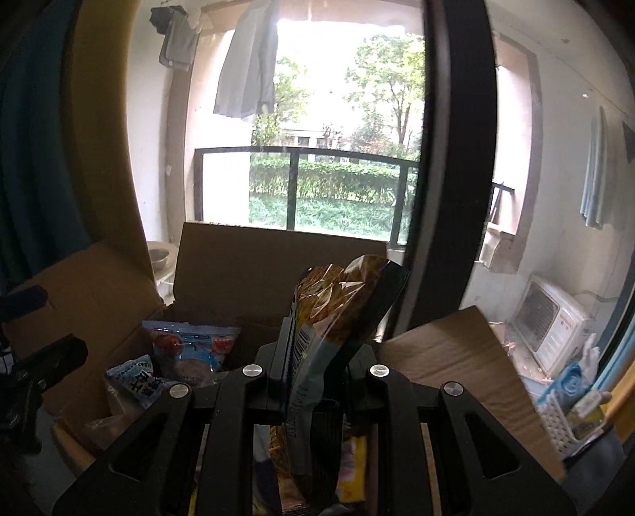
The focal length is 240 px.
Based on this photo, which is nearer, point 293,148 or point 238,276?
point 238,276

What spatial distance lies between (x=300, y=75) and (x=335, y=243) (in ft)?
5.22

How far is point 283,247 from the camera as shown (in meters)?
0.28

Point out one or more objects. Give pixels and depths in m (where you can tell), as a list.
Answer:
- white appliance (551, 317)
- blue packets (190, 349): 0.236 m
- box (246, 258): 0.284 m
- blue-and-white basket (567, 404)

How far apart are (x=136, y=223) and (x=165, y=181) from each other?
1.68 m

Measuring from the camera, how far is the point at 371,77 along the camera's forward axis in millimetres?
1267

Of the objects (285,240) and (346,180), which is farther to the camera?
(346,180)

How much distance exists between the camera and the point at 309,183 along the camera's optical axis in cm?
162.0

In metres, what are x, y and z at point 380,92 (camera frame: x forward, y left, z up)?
(1.313, -0.444, 1.124)

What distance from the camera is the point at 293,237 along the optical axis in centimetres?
28.5

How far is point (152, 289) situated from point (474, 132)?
0.41 m

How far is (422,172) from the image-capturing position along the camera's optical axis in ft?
0.81

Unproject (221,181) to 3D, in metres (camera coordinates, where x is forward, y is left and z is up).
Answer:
(1.677, 0.694, 0.596)

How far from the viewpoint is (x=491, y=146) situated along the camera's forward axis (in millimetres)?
182

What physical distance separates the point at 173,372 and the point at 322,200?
5.083 feet

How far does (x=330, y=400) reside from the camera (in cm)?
7.9

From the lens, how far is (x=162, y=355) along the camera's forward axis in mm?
229

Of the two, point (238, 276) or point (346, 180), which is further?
point (346, 180)
